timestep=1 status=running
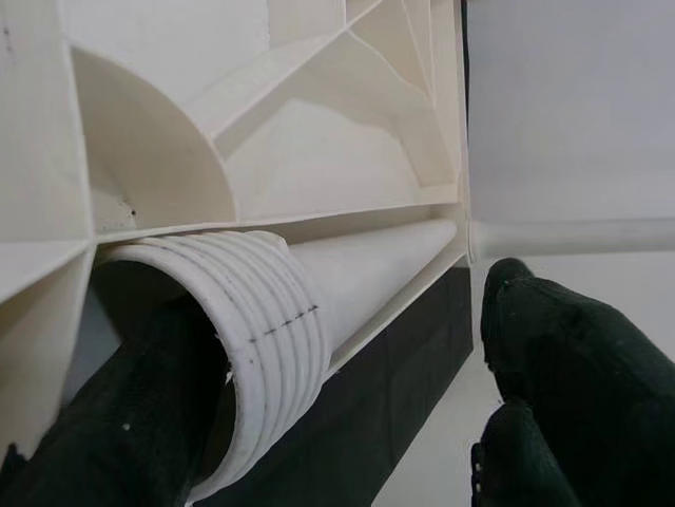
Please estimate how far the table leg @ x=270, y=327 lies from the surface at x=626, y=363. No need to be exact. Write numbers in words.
five centimetres

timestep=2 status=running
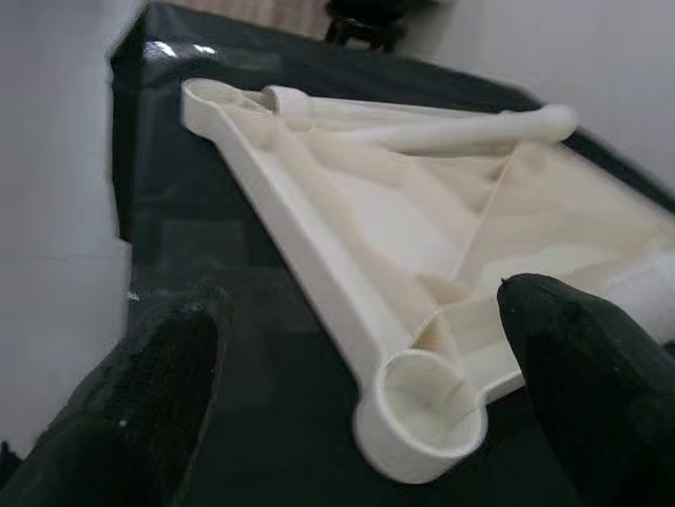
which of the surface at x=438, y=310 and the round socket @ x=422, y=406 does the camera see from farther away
the surface at x=438, y=310

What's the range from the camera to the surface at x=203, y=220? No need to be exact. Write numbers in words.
thirty-one centimetres

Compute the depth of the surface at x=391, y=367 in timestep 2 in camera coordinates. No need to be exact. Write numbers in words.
twenty-two centimetres

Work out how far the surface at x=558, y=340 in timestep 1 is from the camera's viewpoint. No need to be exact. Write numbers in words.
seven centimetres

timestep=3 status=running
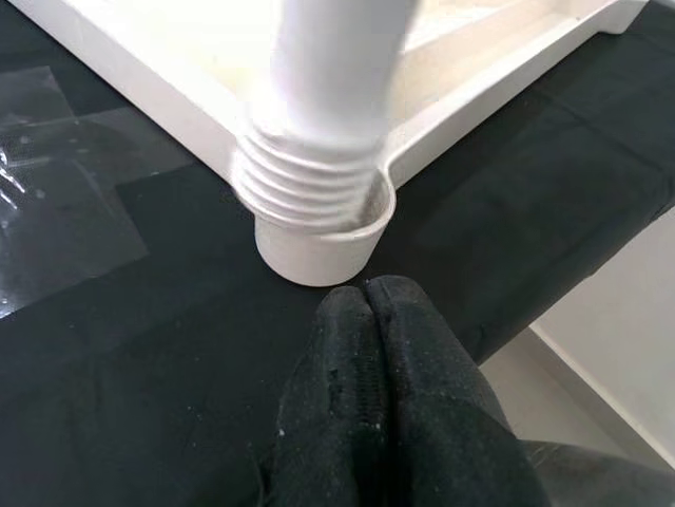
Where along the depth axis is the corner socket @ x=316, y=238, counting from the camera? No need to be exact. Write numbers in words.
fourteen centimetres

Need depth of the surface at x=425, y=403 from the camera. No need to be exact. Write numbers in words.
six centimetres

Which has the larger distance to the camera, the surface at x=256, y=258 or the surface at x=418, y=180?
the surface at x=418, y=180

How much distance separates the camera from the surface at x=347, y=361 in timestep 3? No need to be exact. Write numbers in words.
seven centimetres

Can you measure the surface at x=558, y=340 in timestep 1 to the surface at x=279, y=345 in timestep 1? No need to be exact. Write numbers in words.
five centimetres

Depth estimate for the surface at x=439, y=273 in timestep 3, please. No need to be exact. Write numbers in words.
nineteen centimetres

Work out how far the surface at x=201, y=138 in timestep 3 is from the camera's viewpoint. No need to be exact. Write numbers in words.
nineteen centimetres

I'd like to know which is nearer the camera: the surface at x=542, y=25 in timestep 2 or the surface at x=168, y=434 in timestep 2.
the surface at x=168, y=434 in timestep 2

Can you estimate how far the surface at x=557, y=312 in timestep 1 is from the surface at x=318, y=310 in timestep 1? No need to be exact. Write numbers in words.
four centimetres

